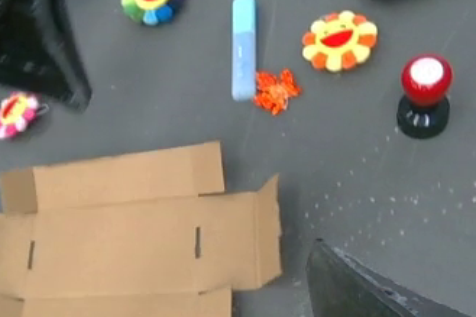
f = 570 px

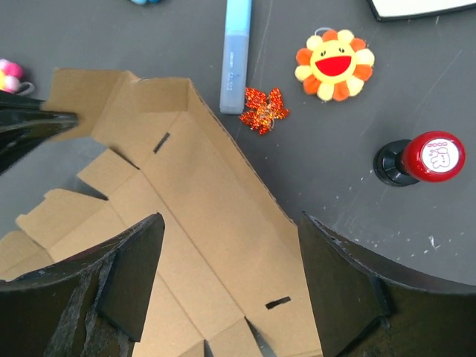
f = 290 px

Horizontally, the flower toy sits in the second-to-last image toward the right.
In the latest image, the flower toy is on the right.
